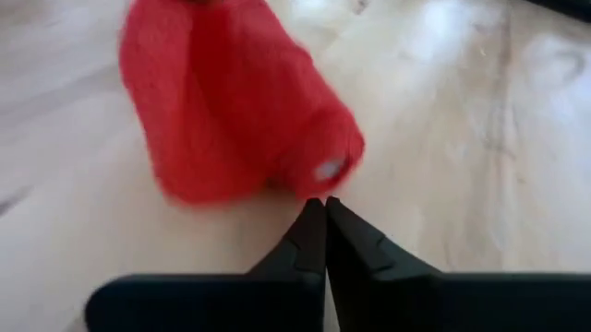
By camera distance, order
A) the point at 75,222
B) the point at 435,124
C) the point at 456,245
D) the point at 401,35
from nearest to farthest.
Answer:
1. the point at 75,222
2. the point at 456,245
3. the point at 435,124
4. the point at 401,35

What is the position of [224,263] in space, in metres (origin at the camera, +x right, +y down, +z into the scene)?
(-0.024, 0.034, 0.101)

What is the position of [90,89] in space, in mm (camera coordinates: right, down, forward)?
(-94, -34, 137)

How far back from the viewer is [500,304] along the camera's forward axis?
0.035 m

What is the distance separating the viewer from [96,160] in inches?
4.54

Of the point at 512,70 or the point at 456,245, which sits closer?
the point at 456,245

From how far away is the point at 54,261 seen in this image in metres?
0.091

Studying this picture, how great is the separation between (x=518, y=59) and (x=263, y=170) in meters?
0.267

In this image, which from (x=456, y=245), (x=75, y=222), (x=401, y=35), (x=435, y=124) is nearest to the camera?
(x=75, y=222)

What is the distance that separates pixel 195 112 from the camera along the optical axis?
108 millimetres

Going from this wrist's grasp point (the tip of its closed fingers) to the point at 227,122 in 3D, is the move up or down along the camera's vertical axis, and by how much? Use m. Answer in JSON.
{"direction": "up", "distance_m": 0.034}

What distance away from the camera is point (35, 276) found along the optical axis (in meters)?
0.088

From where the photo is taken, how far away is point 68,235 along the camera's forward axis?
0.097m

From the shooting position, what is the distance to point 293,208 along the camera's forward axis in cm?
12.0

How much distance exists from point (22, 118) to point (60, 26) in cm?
7.1

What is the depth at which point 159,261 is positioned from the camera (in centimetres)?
9.7

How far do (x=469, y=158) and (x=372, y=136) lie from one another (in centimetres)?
5.5

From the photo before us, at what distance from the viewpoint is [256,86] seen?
10.2cm

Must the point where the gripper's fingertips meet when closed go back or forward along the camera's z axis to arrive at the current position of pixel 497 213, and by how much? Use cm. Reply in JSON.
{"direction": "forward", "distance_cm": 3.2}

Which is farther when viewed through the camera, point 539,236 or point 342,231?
point 539,236

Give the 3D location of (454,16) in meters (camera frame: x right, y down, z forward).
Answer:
(0.155, -0.144, 0.289)

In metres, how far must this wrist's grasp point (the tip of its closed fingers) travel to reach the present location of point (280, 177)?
0.021

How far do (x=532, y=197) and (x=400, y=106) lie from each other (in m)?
0.083

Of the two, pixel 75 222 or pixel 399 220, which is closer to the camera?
pixel 75 222

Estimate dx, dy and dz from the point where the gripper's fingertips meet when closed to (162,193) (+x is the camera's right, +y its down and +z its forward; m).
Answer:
(-0.060, -0.008, 0.003)

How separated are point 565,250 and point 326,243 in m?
0.131

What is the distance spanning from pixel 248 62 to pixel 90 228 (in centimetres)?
7.7
